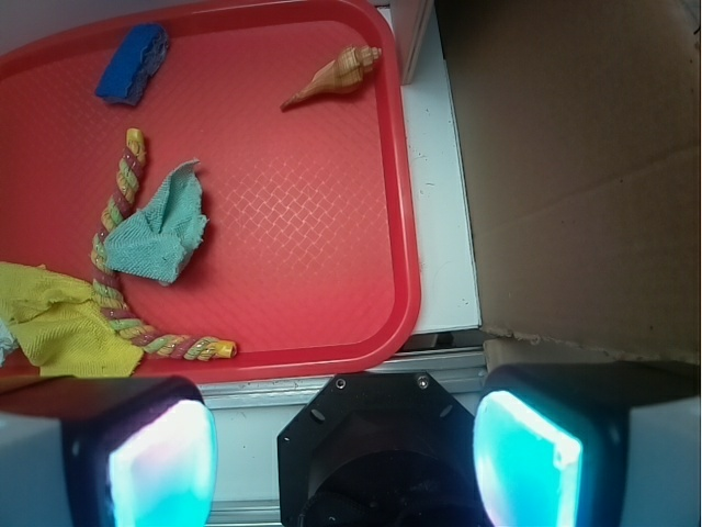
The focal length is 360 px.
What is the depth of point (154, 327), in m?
0.284
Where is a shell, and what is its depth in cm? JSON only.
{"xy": [333, 76], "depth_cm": 26.7}
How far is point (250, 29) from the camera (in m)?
0.299
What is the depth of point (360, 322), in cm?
28.2
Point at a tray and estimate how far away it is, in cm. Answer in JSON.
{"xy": [317, 253], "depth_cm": 28.6}
